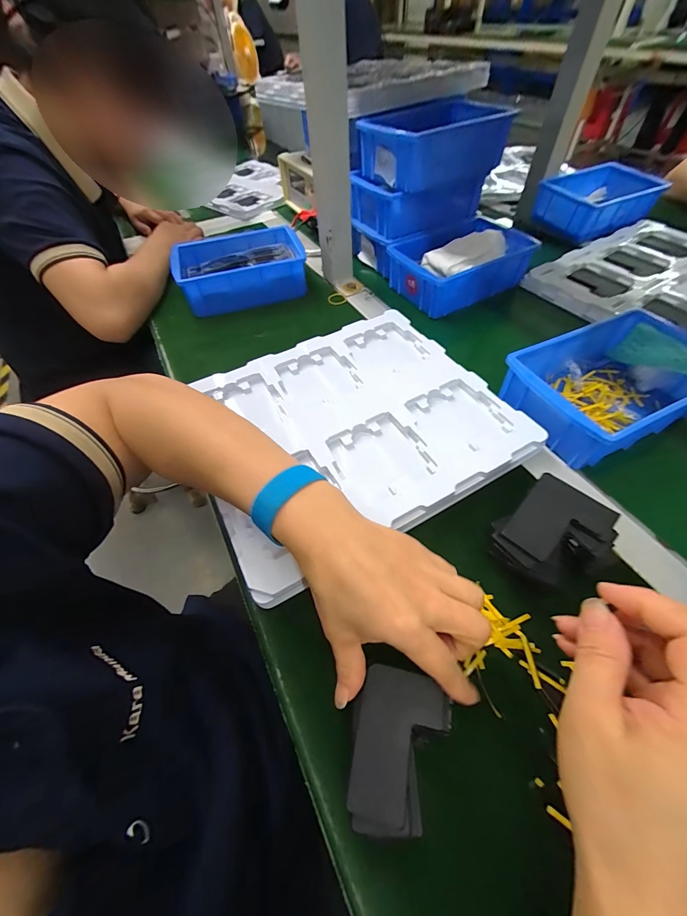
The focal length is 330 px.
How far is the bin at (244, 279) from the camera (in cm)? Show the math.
Endpoints: (174, 280), (305, 254)
Real size ≈ 22.7 cm
Size in the image = √((305 - 174)² + (280 - 254)²) = 134 px
Distance from the camera = focal length · real size / size in the image = 330 · 22.7 / 134 = 55.9 cm
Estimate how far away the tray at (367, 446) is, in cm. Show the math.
Endpoints: (248, 589), (536, 422)
Real size ≈ 37.7 cm
Size in the image = √((536 - 248)² + (589 - 422)²) = 333 px
Distance from the camera = focal length · real size / size in the image = 330 · 37.7 / 333 = 37.4 cm
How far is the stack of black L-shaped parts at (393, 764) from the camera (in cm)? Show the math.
Endpoints: (411, 671), (371, 838)
Real size ≈ 11.1 cm
Size in the image = √((411 - 371)² + (838 - 671)²) = 172 px
Distance from the camera = focal length · real size / size in the image = 330 · 11.1 / 172 = 21.3 cm
